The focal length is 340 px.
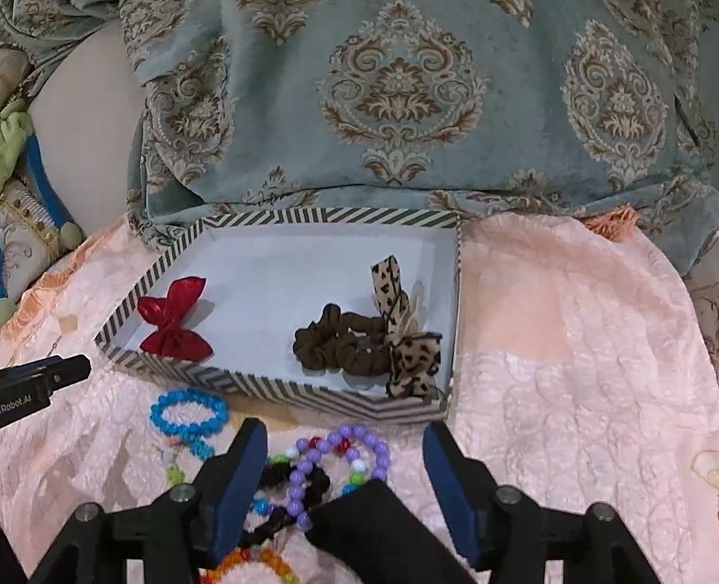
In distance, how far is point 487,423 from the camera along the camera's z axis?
0.668 feet

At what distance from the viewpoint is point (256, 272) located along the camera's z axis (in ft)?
1.190

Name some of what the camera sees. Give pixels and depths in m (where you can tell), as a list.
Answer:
- leopard bow (416, 358): 0.185 m
- red bow (173, 323): 0.289 m
- teal patterned blanket (413, 86): 0.366 m
- blue bead bracelet (188, 415)
- purple bead bracelet (334, 460)
- black hair tie (280, 513)

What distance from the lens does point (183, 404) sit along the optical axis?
0.795ft

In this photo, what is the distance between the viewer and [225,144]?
44.0cm

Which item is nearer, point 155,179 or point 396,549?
point 396,549

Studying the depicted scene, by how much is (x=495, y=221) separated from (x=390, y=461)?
276 mm

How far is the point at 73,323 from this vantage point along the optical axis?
1.184 ft

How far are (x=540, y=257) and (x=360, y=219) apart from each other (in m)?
0.201

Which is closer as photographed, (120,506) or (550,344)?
(120,506)

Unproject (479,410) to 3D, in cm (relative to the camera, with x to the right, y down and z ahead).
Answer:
(8.3, 7.8, 21.1)

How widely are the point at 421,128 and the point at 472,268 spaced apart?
0.192 metres

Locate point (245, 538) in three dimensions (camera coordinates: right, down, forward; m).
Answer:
(-0.060, 0.129, 0.139)

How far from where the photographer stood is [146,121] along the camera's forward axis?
0.430 meters

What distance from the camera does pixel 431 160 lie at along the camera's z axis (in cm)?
39.6

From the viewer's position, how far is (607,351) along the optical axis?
23.2cm

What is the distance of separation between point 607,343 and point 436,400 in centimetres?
18.5

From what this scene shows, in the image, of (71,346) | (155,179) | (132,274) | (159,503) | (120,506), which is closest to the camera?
(159,503)
